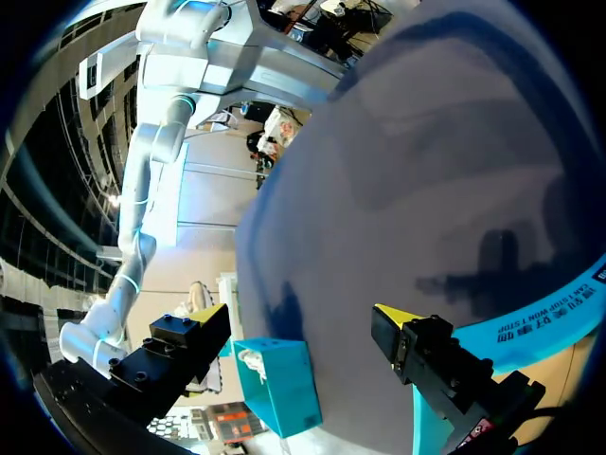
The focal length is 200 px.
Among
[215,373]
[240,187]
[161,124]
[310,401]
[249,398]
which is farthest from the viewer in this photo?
[240,187]

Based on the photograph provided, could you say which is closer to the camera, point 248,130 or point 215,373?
point 215,373

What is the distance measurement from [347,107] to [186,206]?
2313mm

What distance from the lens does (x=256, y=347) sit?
1.682 ft

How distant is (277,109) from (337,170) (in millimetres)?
2280

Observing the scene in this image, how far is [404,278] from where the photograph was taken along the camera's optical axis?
294 mm

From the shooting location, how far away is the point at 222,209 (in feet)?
7.961

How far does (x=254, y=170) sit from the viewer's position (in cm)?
286.3

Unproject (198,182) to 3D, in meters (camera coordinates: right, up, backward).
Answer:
(-1.351, 0.655, -2.334)

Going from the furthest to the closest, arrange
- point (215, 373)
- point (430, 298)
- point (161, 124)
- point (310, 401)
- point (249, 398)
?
point (249, 398) → point (161, 124) → point (310, 401) → point (215, 373) → point (430, 298)

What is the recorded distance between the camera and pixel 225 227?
2.331 meters

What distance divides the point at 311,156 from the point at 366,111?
22.1 centimetres

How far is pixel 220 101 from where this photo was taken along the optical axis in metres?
0.632

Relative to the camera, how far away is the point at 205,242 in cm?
221.3

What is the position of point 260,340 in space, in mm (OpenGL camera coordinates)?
(-149, -401, -655)

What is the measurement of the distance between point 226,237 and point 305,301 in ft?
6.765

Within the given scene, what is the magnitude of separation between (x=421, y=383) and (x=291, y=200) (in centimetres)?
61.3

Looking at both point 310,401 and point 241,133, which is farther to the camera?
point 241,133

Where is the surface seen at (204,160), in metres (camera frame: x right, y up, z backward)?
(-1.353, 1.009, -2.465)

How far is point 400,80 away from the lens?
0.289 metres

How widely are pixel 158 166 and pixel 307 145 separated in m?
1.745

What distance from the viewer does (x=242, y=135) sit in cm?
288.5
